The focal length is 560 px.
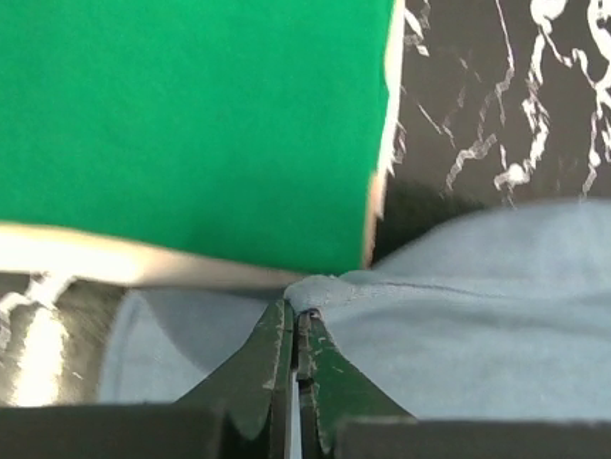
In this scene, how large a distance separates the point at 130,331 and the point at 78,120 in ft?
0.319

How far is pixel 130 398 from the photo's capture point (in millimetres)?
241

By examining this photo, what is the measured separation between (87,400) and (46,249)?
71 mm

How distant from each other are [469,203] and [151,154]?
6.92 inches

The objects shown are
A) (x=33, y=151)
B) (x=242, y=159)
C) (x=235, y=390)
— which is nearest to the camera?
(x=235, y=390)

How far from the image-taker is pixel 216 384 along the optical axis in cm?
9.0

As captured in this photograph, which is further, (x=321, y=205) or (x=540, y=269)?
(x=540, y=269)

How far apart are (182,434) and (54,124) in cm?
19.3

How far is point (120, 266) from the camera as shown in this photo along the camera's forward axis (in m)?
0.227

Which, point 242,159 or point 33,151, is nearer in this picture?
point 33,151

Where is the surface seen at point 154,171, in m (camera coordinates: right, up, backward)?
(-0.057, 0.022, -0.208)

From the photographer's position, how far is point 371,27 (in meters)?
0.239

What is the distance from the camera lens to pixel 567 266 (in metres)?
0.308

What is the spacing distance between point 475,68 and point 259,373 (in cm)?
26.1

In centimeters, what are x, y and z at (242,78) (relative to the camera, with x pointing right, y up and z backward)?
(-2.5, 5.9, -22.0)

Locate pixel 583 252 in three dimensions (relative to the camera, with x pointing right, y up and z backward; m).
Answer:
(0.158, -0.013, -0.313)

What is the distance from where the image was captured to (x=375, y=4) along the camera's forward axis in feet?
0.788

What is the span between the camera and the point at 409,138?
294 mm

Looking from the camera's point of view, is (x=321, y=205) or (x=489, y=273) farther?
(x=489, y=273)

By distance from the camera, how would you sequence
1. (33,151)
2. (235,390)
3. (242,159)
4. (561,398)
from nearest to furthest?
(235,390) < (33,151) < (242,159) < (561,398)

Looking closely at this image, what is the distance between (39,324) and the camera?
0.781 feet

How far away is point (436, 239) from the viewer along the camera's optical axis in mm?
290

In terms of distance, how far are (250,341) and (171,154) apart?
117mm
